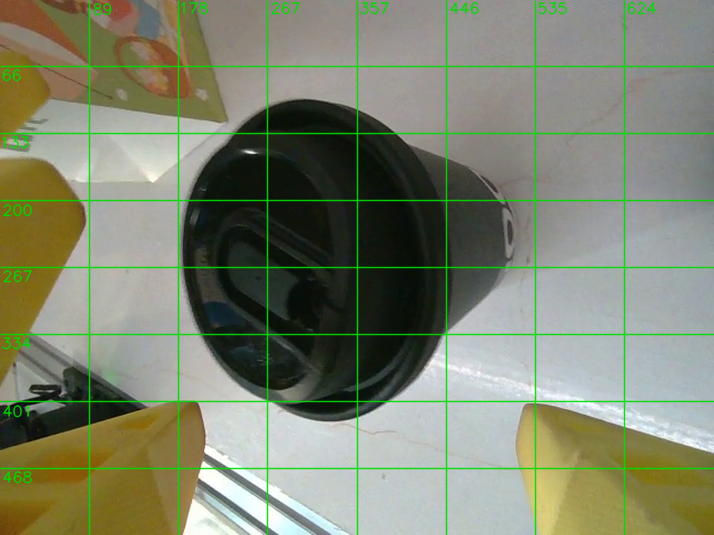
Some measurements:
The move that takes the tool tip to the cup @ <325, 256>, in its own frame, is 8 millimetres left, 31 millimetres up and 18 millimetres forward.
